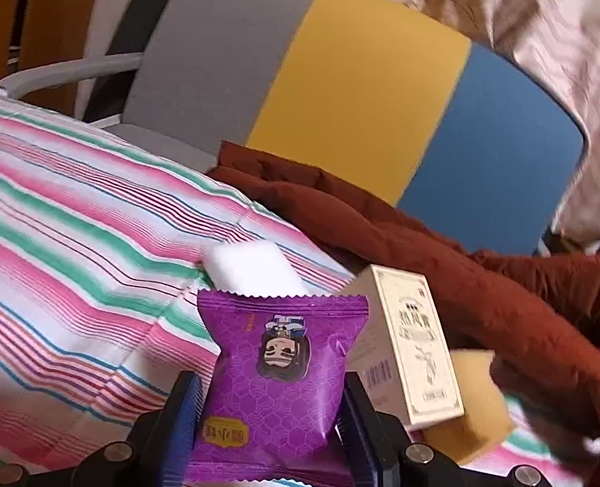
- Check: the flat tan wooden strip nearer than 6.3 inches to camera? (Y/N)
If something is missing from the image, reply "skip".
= skip
- Could you figure out which of the point at (197, 188) and the rust-brown jacket at (544, 312) is farther away? If something is missing from the image, reply "skip".
= point at (197, 188)
- Would you say the point at (44, 302) lies more than 13 inches from where the camera is? (Y/N)
= N.
- Point to the white block, then give the depth in inches. If something is missing from the image, reply "skip".
= (257, 270), 9.9 inches
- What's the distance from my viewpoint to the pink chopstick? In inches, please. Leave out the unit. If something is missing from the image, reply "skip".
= skip
- Where along the depth axis is the point at (501, 165), counting from the camera? In inches, please. Leave out the unit.
= 30.6
- Which one's nearer, the cream carton or the point at (443, 279)? If something is missing from the image, reply "skip".
= cream carton
